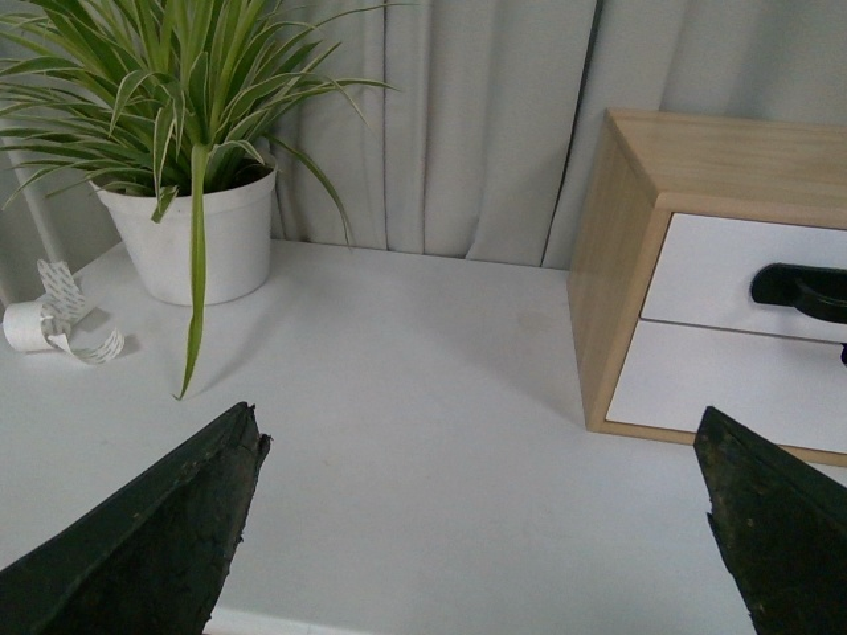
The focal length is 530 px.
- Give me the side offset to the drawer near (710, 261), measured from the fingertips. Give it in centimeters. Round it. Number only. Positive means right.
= +18
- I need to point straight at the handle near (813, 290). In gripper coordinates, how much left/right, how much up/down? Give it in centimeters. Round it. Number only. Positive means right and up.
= (+23, -7)
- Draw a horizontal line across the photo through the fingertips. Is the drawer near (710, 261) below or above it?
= above
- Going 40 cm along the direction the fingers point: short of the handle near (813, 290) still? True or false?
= false
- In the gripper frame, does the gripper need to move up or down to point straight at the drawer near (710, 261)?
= down
